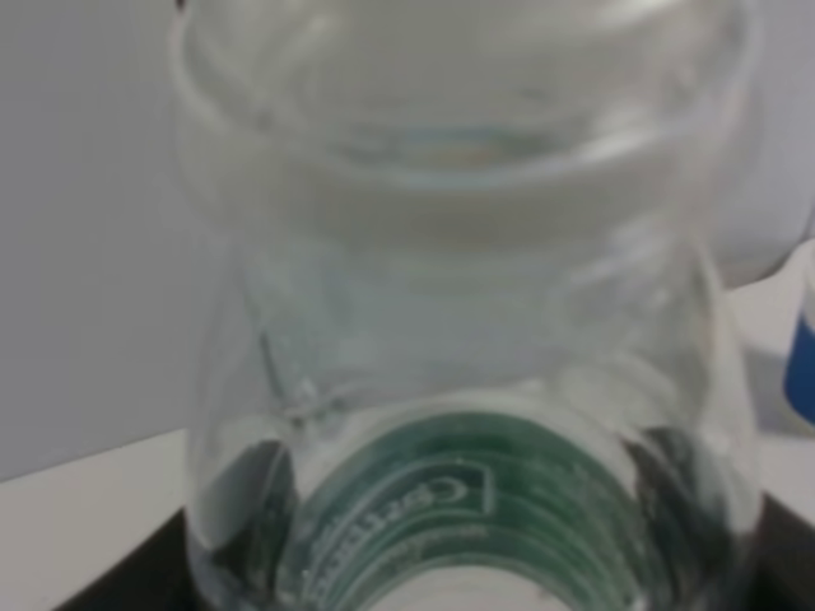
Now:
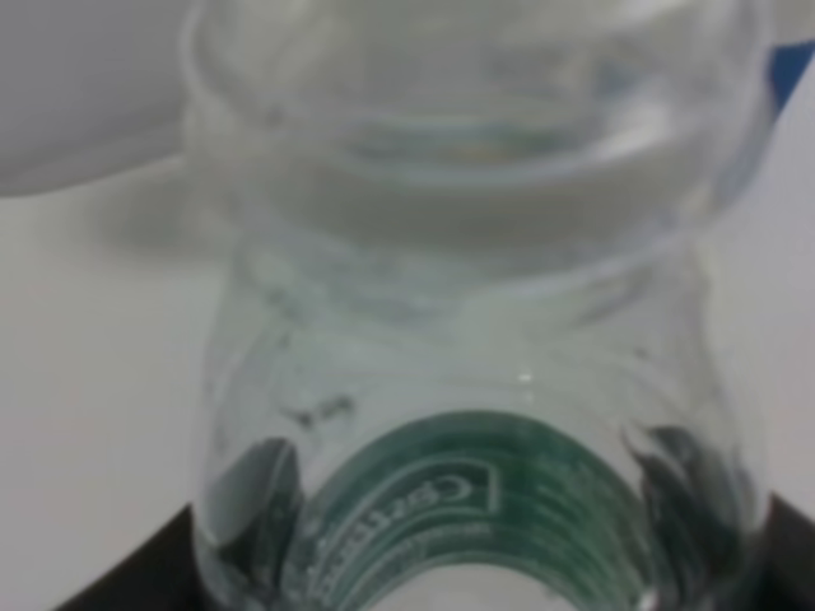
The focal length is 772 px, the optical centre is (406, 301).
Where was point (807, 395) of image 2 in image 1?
out of view
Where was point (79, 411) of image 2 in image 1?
out of view
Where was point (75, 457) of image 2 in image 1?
out of view
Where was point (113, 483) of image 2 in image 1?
out of view
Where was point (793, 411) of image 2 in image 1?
out of view
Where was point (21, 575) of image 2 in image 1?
out of view
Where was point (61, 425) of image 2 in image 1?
out of view
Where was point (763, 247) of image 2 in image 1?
out of view
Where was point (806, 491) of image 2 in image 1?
out of view
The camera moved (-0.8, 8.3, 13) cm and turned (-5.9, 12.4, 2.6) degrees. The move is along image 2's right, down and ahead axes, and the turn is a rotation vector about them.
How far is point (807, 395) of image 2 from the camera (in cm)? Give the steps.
In image 1: out of view, so can't triangulate
Estimated depth ~ 24.2 cm
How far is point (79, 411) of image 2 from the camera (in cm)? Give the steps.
In image 1: out of view, so can't triangulate
Estimated depth ~ 21.1 cm
